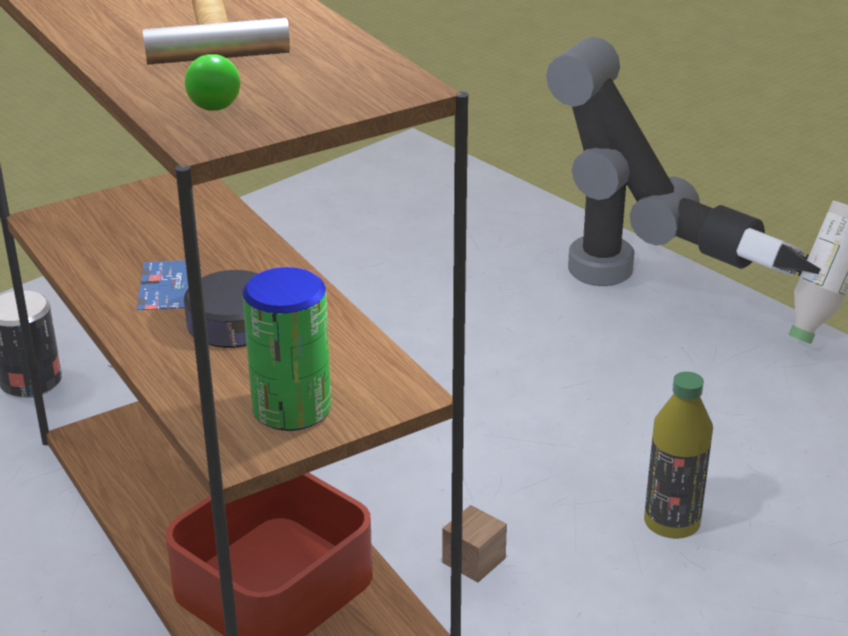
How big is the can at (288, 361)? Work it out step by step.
Physical size ~ 13.4 cm
Opposite edges: (282, 267), (294, 430)
Size in the image = sqrt((294 - 282)**2 + (430 - 267)**2) = 163 px
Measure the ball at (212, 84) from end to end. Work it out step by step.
Physical size ~ 3.9 cm
Opposite edges: (212, 55), (212, 110)
Size in the image = 110 - 55 = 55 px
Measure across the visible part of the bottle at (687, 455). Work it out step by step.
Physical size ~ 5.8 cm
Opposite edges: (651, 451), (708, 458)
Size in the image = sqrt((708 - 651)**2 + (458 - 451)**2) = 57 px
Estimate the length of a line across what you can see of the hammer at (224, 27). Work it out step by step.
Physical size ~ 10.9 cm
Opposite edges: (143, 34), (286, 22)
Size in the image = sqrt((286 - 143)**2 + (34 - 22)**2) = 144 px
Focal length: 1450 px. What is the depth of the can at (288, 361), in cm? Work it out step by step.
Distance = focal length * physical size / size in the image = 1450 * 13.4 / 163 = 119.2 cm
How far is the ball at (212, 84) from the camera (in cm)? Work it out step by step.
Distance = focal length * physical size / size in the image = 1450 * 3.9 / 55 = 102.8 cm
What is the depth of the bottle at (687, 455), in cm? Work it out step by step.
Distance = focal length * physical size / size in the image = 1450 * 5.8 / 57 = 147.5 cm
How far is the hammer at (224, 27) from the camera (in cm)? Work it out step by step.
Distance = focal length * physical size / size in the image = 1450 * 10.9 / 144 = 109.8 cm
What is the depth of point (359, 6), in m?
4.557
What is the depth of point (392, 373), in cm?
125.9
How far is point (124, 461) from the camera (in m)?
1.606
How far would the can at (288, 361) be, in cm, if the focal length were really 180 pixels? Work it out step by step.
Distance = focal length * physical size / size in the image = 180 * 13.4 / 163 = 14.8 cm
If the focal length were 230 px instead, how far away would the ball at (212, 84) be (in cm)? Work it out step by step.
Distance = focal length * physical size / size in the image = 230 * 3.9 / 55 = 16.3 cm
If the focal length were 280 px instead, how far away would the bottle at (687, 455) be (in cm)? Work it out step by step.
Distance = focal length * physical size / size in the image = 280 * 5.8 / 57 = 28.5 cm
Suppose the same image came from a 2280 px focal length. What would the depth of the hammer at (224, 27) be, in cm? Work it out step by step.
Distance = focal length * physical size / size in the image = 2280 * 10.9 / 144 = 172.6 cm
